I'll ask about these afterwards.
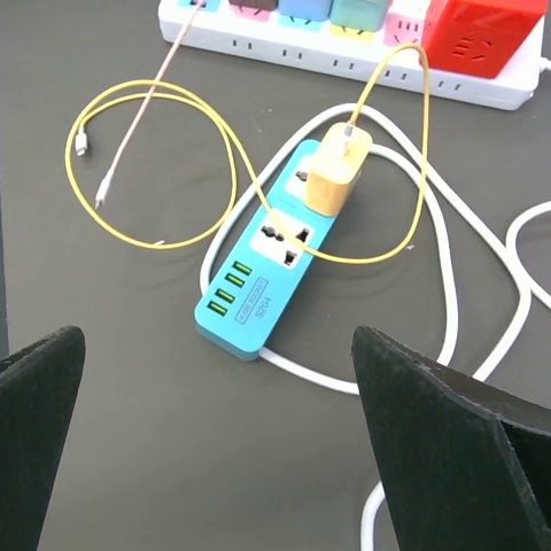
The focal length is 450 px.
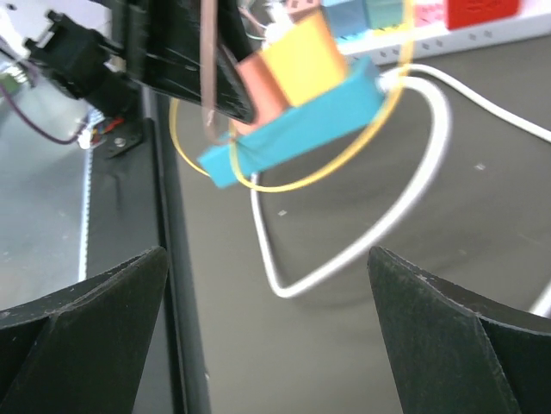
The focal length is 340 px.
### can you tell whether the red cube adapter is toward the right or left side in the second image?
right

